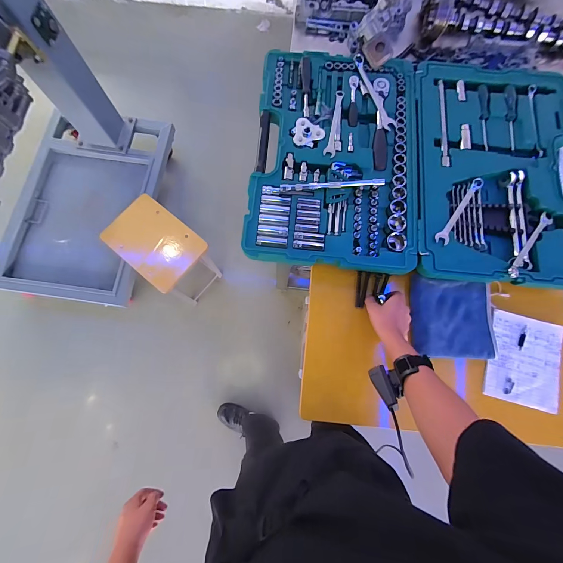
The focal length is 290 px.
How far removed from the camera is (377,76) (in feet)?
2.341

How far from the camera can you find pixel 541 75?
28.93 inches

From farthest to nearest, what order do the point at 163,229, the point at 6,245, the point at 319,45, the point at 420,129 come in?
the point at 6,245, the point at 163,229, the point at 319,45, the point at 420,129

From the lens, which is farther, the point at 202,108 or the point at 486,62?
the point at 202,108

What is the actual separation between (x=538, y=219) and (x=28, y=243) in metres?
1.810

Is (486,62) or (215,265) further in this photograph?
(215,265)

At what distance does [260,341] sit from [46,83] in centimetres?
136.0

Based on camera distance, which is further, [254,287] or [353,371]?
[254,287]

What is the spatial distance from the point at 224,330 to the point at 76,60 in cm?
120.8

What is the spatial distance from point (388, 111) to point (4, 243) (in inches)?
62.44

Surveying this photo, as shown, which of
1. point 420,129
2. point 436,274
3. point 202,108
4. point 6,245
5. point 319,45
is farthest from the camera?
point 202,108

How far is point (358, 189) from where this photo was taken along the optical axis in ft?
2.125

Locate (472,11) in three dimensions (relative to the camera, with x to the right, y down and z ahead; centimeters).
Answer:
(51.4, -72.6, 77.7)

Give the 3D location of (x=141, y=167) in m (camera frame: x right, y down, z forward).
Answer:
(-0.666, -0.540, 1.374)

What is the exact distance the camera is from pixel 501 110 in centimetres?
70.8

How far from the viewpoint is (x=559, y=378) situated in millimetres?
612

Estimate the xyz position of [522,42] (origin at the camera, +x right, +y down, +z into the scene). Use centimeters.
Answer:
(64.0, -63.4, 76.7)

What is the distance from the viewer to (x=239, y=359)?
56.04 inches

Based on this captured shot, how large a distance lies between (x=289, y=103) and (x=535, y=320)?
0.747 meters

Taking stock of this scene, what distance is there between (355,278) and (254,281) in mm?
824

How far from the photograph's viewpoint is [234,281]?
1.414 metres

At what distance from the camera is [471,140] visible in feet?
2.231

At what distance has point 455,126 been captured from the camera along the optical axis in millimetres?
692
